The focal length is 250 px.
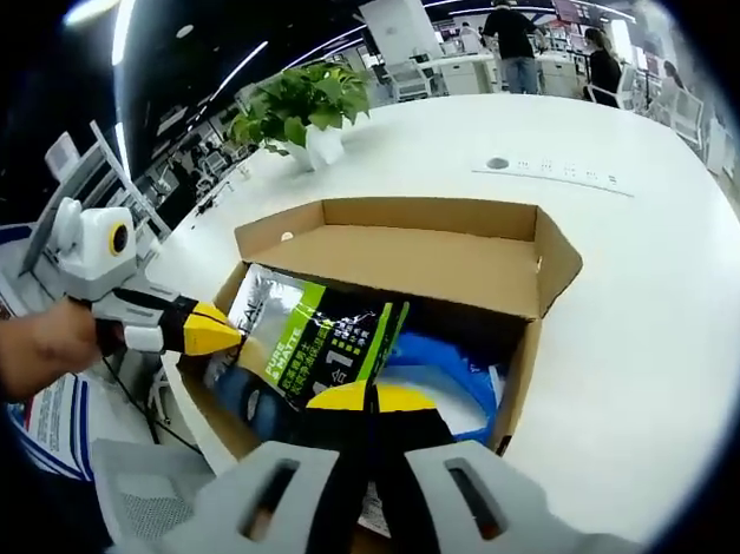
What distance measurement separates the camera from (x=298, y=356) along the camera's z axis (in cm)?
14.7

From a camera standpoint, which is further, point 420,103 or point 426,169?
point 420,103

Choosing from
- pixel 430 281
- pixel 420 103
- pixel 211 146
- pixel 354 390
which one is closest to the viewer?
pixel 354 390

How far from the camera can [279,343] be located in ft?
0.52

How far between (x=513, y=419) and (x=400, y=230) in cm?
24.6

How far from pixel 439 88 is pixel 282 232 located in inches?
131.57

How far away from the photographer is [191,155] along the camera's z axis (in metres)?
4.59

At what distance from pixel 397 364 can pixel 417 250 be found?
0.11 m

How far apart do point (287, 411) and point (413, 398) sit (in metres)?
0.09

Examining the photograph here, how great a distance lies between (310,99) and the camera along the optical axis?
45.4 centimetres

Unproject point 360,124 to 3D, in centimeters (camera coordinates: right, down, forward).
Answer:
(-3.5, -57.9, 81.6)

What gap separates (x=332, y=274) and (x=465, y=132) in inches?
19.58

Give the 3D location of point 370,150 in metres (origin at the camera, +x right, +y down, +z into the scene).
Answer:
(0.000, -0.327, 0.584)

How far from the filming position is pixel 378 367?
129mm

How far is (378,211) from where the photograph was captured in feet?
1.04

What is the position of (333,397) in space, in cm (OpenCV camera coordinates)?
(-1.5, 5.0, 9.4)

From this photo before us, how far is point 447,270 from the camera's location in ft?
0.59

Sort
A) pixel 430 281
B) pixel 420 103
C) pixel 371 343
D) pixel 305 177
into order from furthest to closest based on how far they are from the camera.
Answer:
pixel 420 103
pixel 305 177
pixel 430 281
pixel 371 343

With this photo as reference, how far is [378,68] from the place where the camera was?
377.1 cm

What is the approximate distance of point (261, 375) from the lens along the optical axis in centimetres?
15.2

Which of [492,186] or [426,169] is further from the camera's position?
[426,169]

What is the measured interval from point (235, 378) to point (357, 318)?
0.366ft

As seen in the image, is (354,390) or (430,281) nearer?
(354,390)
